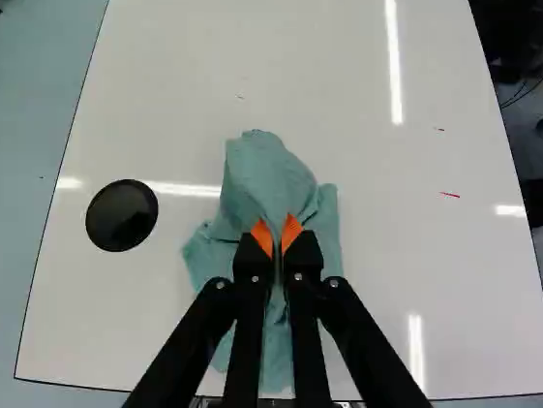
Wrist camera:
With an aperture of 200 mm, is the gripper too narrow for the round black disc?
No
Horizontally in the image, is the round black disc on the left or the right of the green towel located at column 268, row 174?
Left
With the green towel located at column 268, row 174 as the destination, does the round black disc travel closer to the camera or farther from the camera?
Closer
